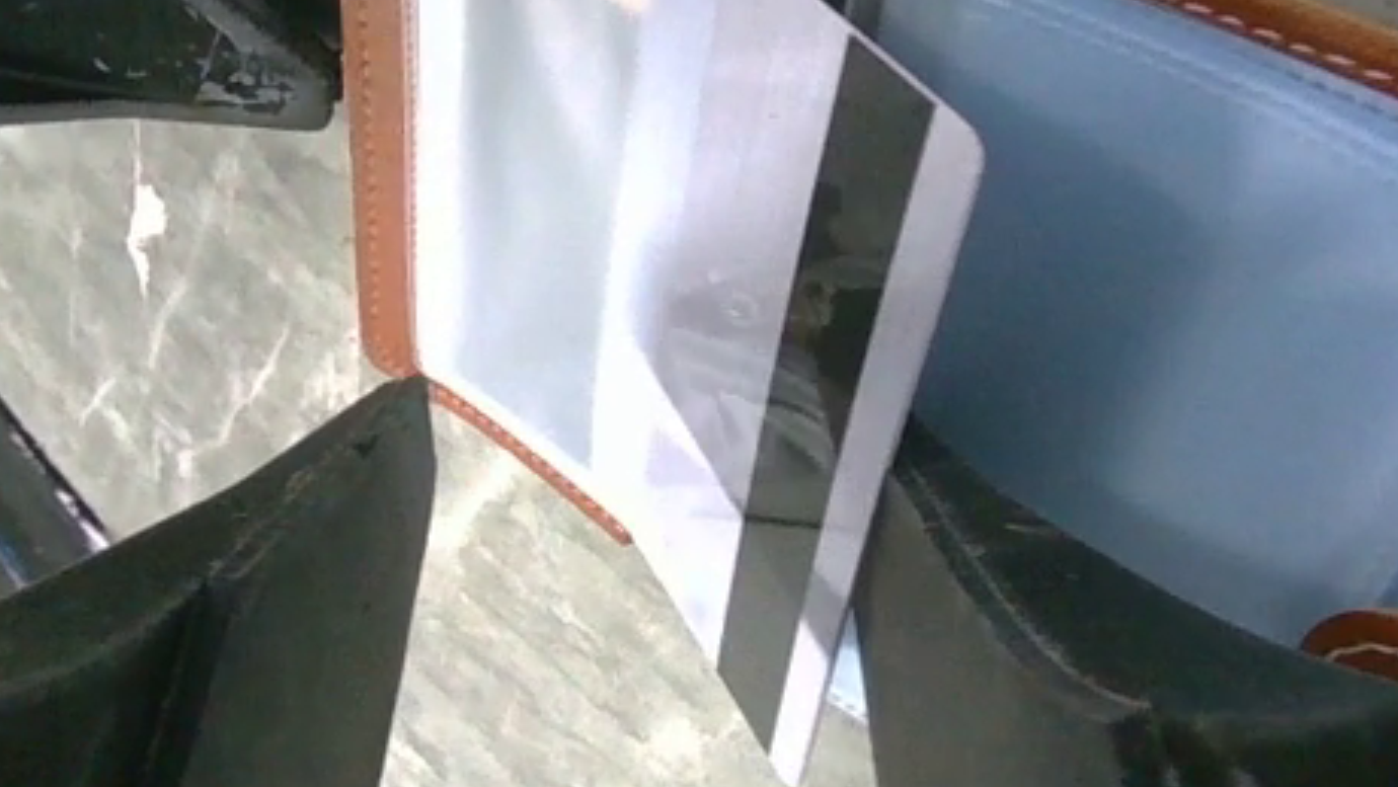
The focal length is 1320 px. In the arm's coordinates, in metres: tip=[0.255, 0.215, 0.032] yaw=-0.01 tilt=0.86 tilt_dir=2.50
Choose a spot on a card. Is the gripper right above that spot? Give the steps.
Card: at (785, 344)
Going straight down, the gripper lands at: (678, 390)
Gap right in the picture ~ 0.018 m
Gap up in the picture ~ 0.013 m
Picture right, in the arm's axes = (cos(yaw), sin(yaw)) = (cos(-0.01), sin(-0.01)) = (1.000, -0.010)
Picture up, in the arm's axes = (-sin(yaw), cos(yaw)) = (0.010, 1.000)
Move = gap right * picture right + gap up * picture up = 0.018 * (1.000, -0.010) + 0.013 * (0.010, 1.000) = (0.018, 0.013) m
New position = tip + move = (0.255, 0.215) + (0.018, 0.013) = (0.273, 0.228) m
Length of the move = sqrt(0.018**2 + 0.013**2) = 0.022 m
Lined up (within 0.02 m)? 0.022 >= 0.02, so no
